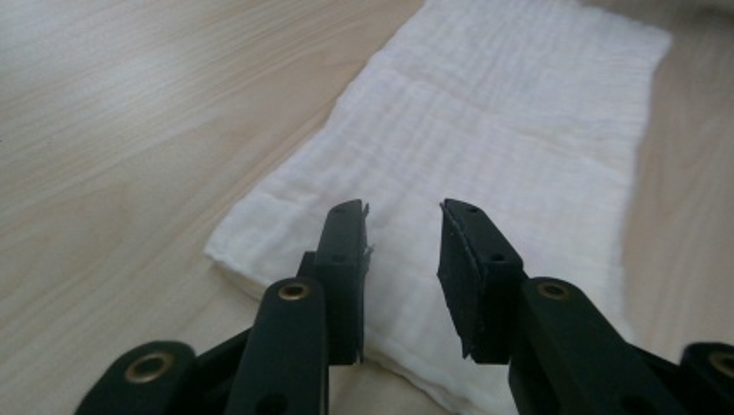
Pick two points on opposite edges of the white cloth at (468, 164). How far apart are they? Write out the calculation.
Physical size ≈ 14.9 cm
Opposite edges: (348, 88), (619, 261)
Size in the image = √((619 − 348)² + (261 − 88)²) = 322 px
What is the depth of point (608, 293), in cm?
14.7
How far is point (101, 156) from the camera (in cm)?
15.6
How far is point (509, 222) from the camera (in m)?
0.16
